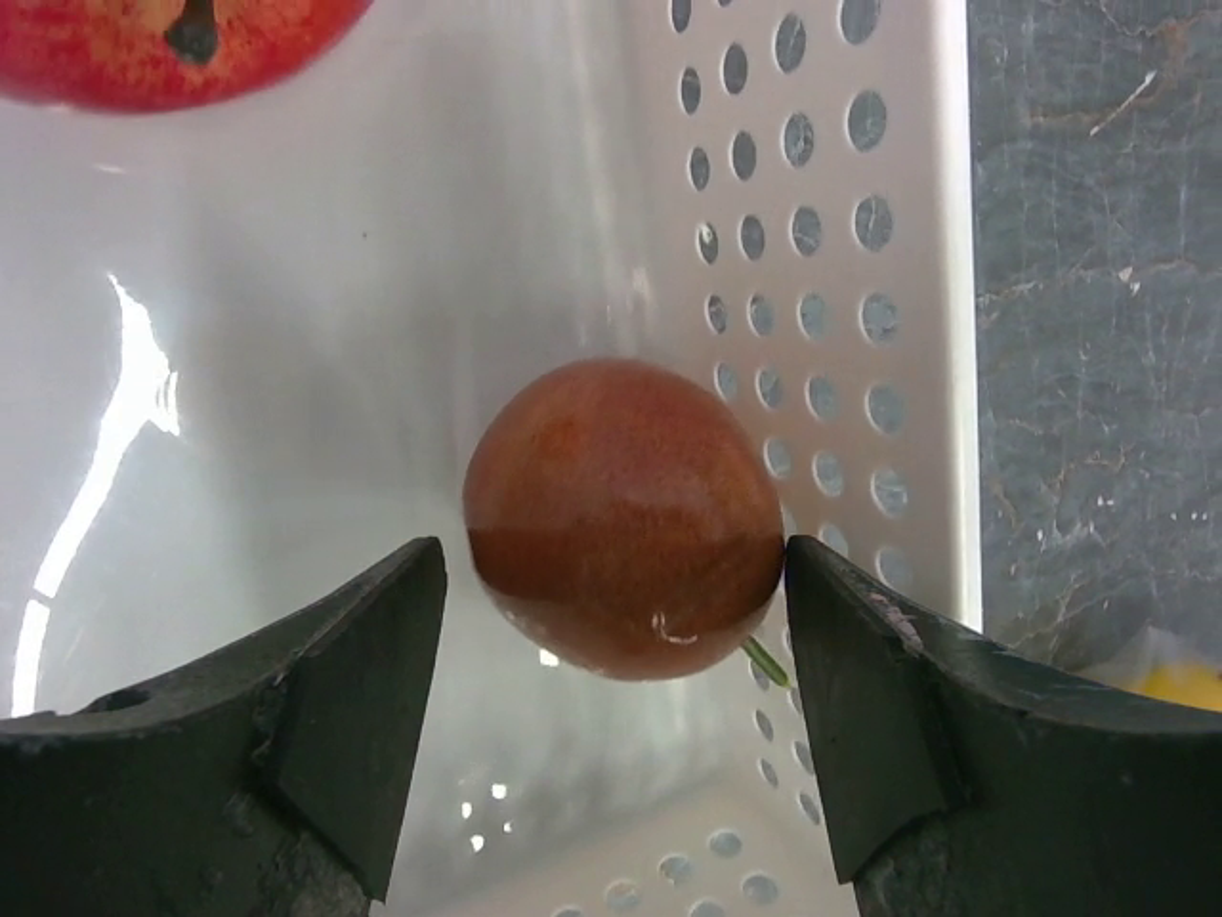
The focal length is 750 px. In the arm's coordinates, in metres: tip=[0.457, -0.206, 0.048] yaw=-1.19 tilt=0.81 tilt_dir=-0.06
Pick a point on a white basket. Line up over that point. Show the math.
White basket: at (291, 287)
Going straight down, the gripper lands at: (610, 553)
Error right in the image ≈ -0.055 m
Error up in the image ≈ 0.052 m
Image right, in the arm's axes = (cos(yaw), sin(yaw)) = (cos(-1.19), sin(-1.19)) = (0.372, -0.928)
Image up, in the arm's axes = (-sin(yaw), cos(yaw)) = (0.928, 0.372)
Move = error right · image right + error up · image up = -0.055 · (0.372, -0.928) + 0.052 · (0.928, 0.372) = (0.028, 0.070) m
New position = tip + move = (0.457, -0.206) + (0.028, 0.070) = (0.485, -0.136) m
Distance to move = √(0.028² + 0.070²) = 0.075 m
Lined up before the move (within 0.02 m)? 0.075 ≥ 0.02, so no
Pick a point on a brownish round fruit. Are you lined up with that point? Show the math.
Brownish round fruit: at (621, 507)
Going straight down, the gripper lands at: (610, 553)
Error right in the image ≈ -0.007 m
Error up in the image ≈ 0.015 m
Image right, in the arm's axes = (cos(yaw), sin(yaw)) = (cos(-1.19), sin(-1.19)) = (0.372, -0.928)
Image up, in the arm's axes = (-sin(yaw), cos(yaw)) = (0.928, 0.372)
Move = error right · image right + error up · image up = -0.007 · (0.372, -0.928) + 0.015 · (0.928, 0.372) = (0.011, 0.012) m
New position = tip + move = (0.457, -0.206) + (0.011, 0.012) = (0.468, -0.194) m
Distance to move = √(0.011² + 0.012²) = 0.016 m
Lined up (within 0.02 m)? 0.016 < 0.02, so yes
